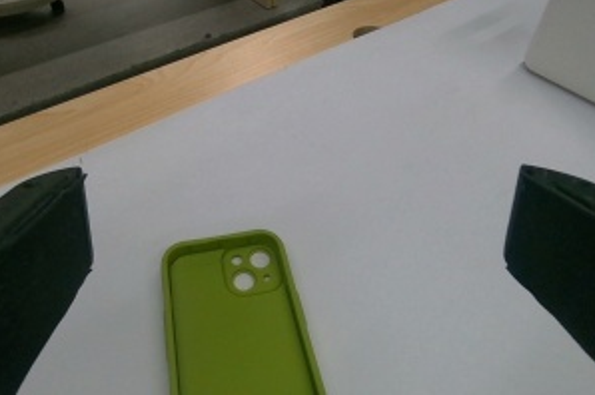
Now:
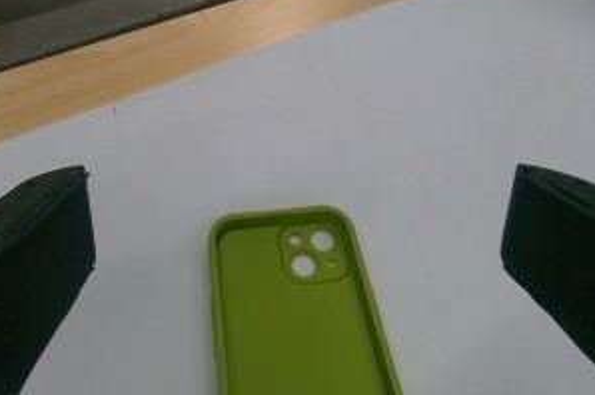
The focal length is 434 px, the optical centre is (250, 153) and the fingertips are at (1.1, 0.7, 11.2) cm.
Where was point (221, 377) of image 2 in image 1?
[172, 378]
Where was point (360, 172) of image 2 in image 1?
[293, 200]
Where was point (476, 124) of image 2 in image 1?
[396, 153]
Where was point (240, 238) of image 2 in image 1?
[189, 262]
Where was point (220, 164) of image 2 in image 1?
[173, 201]
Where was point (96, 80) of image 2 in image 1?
[66, 135]
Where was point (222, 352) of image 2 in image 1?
[172, 357]
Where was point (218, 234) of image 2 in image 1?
[170, 260]
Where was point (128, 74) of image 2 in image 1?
[94, 128]
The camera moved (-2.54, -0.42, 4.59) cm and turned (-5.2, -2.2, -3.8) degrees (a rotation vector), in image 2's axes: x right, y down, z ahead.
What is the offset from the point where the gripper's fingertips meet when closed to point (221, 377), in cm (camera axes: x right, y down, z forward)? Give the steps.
Match in image 1: (172, 378)
Lens distortion: small
Corrected for the turn = (172, 378) rotated by (5.2, 2.2, 3.8) degrees = (179, 324)
Parallax in y = 324 - 377 = -53 px
Pixels from centre = 324 - 153 = 171 px
Depth = (focal length * move down - pixels from centre * move ahead) / parallax = (434 * (-0.42) - 171 * 4.59) / (-53) = (-182.28 - 784.89) / (-53) = -967.17 / (-53) = 18.2 cm
Right of the camera = (x - centre x) * depth / focal length = (221 - 250) * 18.2 / 434 = -1.2 cm
Down from the camera = (y - centre y) * depth / focal length = (377 - 153) * 18.2 / 434 = 9.4 cm
Offset = (right, down, depth) - fingertips = (-1.2, 9.4, 18.2) - (1.1, 0.7, 11.2) = (-2.3, 8.7, 7.0) cm
Between the fingers? no
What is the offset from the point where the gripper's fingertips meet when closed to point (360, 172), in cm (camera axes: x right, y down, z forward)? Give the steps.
Match in image 1: (293, 200)
Lens distortion: small
Corrected for the turn = (293, 200) rotated by (5.2, 2.2, 3.8) degrees = (308, 164)
Parallax in x = 308 - 360 = -52 px
Pixels from centre = 308 - 250 = 58 px
Depth = (focal length * move right - pixels from centre * move ahead) / parallax = (434 * (-2.54) - 58 * 4.59) / (-52) = (-1102.36 - 266.22) / (-52) = -1368.58 / (-52) = 26.3 cm
Right of the camera = (x - centre x) * depth / focal length = (360 - 250) * 26.3 / 434 = 6.7 cm
Down from the camera = (y - centre y) * depth / focal length = (172 - 153) * 26.3 / 434 = 1.2 cm
Offset = (right, down, depth) - fingertips = (6.7, 1.2, 26.3) - (1.1, 0.7, 11.2) = (5.6, 0.5, 15.1) cm
Between the fingers? no
